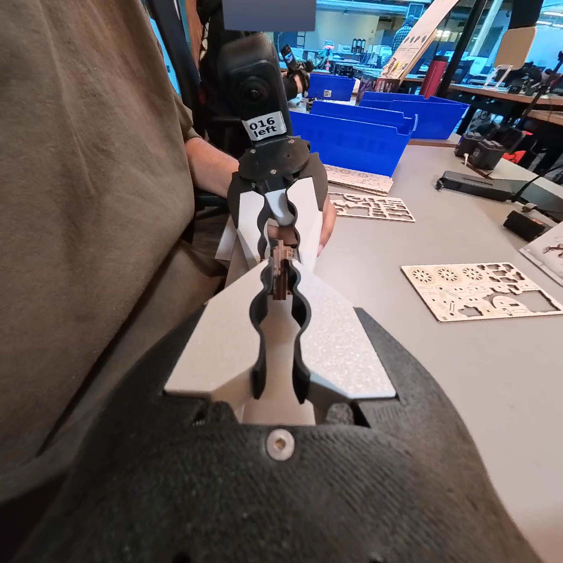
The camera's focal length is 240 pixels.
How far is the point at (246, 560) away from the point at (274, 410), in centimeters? About 15.7 centimeters
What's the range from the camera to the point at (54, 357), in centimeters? About 11.1 centimeters
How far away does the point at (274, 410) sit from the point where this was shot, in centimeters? About 18.3 centimeters
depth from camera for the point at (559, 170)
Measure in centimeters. About 185.1 centimeters
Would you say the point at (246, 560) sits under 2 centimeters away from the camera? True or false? False
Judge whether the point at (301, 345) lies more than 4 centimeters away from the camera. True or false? True
